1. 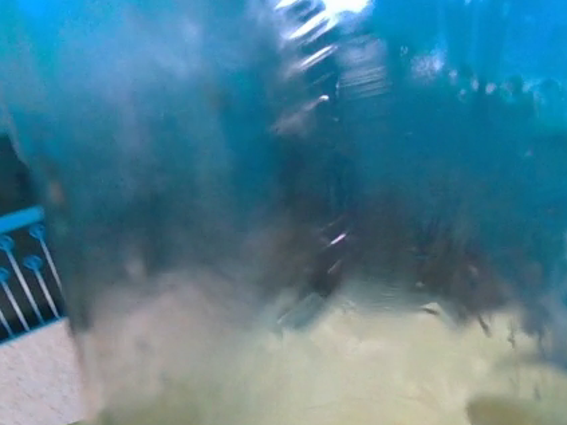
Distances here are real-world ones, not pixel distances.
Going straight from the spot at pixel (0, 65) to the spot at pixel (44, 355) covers 13.2 in.
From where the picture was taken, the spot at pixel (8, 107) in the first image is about 22.1 in away.
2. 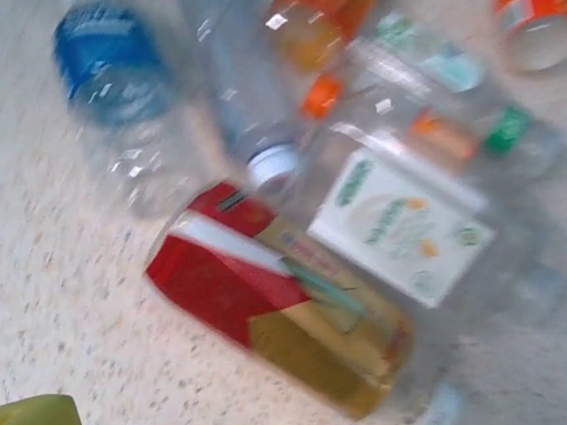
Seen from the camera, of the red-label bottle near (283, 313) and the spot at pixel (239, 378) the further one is the spot at pixel (239, 378).
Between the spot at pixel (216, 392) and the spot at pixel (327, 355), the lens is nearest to the spot at pixel (327, 355).
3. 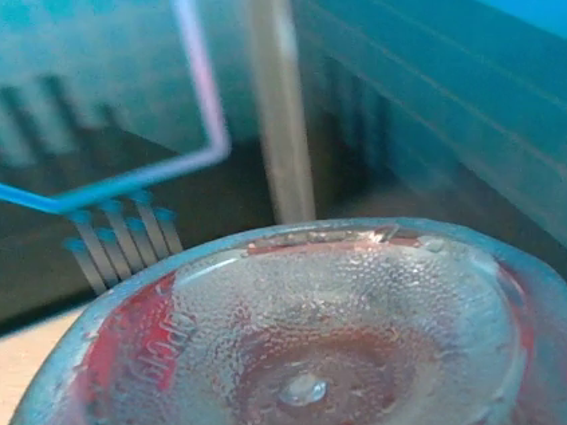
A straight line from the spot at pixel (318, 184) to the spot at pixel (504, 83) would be 15.5 in long.
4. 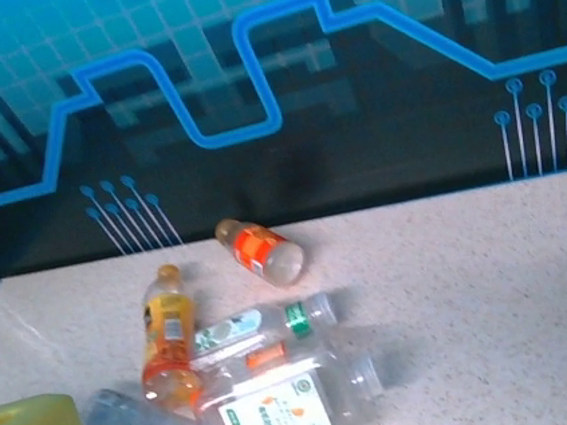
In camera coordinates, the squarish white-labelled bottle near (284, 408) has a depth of 17.9 in.
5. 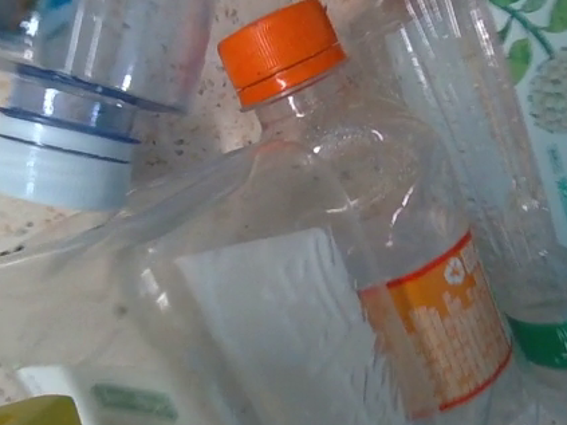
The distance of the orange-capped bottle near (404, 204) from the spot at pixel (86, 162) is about 2.9 in.
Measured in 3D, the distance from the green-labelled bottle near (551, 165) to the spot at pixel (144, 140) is 4.6 in.
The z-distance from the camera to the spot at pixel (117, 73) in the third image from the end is 22.4 in.
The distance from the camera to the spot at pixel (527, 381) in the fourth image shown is 17.8 in.
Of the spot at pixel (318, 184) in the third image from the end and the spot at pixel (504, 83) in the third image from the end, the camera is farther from the spot at pixel (318, 184) in the third image from the end.
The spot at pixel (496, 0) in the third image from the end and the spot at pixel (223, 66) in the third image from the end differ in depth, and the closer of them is the spot at pixel (496, 0) in the third image from the end.
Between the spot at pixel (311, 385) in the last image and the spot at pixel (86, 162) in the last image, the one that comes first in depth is the spot at pixel (311, 385) in the last image.
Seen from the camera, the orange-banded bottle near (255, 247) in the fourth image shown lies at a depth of 25.9 in.
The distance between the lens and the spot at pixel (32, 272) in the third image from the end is 26.2 in.
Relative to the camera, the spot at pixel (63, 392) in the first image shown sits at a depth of 23.8 in.
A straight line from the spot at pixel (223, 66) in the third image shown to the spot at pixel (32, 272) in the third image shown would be 13.5 in long.
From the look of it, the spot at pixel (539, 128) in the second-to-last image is 24.1 in from the camera.
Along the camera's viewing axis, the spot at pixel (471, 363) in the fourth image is 19.2 in out.
